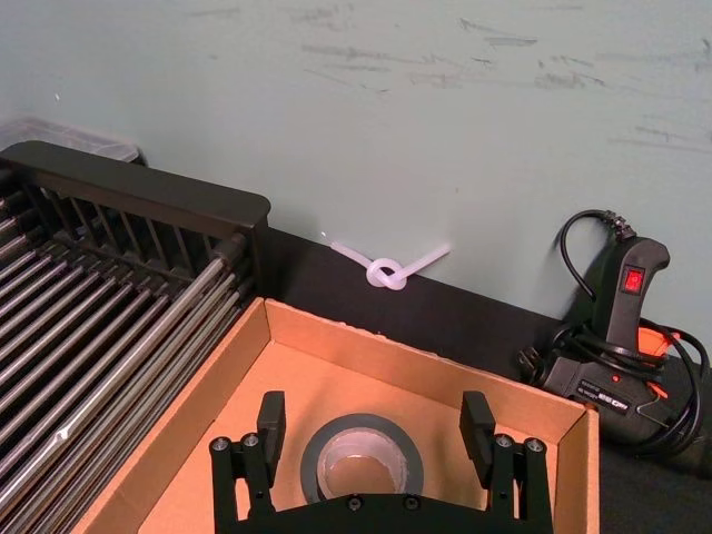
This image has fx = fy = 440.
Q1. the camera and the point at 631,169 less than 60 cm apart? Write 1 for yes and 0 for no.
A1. 1

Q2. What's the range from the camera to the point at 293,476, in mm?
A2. I'd estimate 239 mm.

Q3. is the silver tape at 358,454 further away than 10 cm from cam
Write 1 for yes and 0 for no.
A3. 1

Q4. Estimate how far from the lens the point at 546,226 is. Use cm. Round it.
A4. I'd estimate 28 cm.

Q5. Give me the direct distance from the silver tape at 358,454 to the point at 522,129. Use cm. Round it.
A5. Around 20 cm, point to point.

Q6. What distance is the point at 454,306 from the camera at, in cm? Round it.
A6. 33 cm or so.

